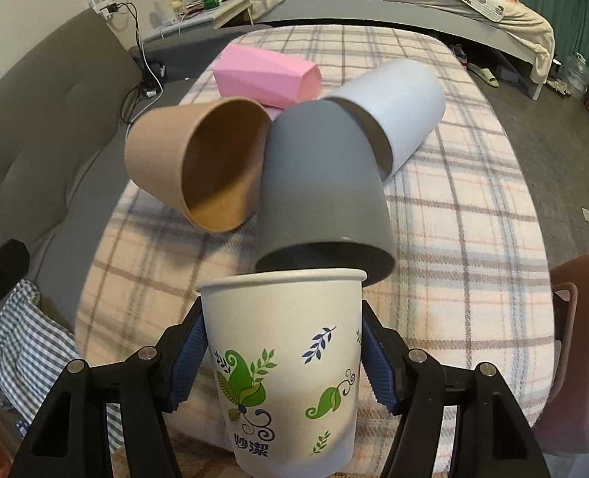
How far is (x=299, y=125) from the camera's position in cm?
13.3

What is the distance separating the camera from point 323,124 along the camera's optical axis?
0.130 metres

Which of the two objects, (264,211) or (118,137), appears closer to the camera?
(264,211)

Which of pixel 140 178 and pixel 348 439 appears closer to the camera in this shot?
pixel 348 439

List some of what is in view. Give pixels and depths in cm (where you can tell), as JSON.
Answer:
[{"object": "light grey cup", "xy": [392, 111], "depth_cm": 13.7}, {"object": "plaid blanket", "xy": [473, 247], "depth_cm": 15.4}, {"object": "brown paper cup", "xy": [193, 162]}, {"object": "pink faceted box", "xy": [269, 73], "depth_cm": 20.3}, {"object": "dark grey cup", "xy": [324, 188], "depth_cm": 11.0}, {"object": "white paper cup", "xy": [286, 374], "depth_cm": 7.2}]

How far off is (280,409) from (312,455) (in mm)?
26

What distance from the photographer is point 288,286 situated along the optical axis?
74 millimetres

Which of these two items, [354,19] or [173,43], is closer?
[173,43]

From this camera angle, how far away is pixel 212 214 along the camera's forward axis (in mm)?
180

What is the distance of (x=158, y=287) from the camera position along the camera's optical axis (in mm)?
171

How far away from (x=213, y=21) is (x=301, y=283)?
110.8 centimetres

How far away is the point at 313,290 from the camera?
7.6cm

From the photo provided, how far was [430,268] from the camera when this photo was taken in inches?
6.04

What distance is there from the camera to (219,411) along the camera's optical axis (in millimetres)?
128

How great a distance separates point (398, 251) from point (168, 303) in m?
0.160

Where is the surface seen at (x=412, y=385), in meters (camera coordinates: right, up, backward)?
(0.037, -0.045, -0.065)

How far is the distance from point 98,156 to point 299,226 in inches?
32.28

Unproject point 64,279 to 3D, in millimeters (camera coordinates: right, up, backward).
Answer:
(-541, -100, -433)
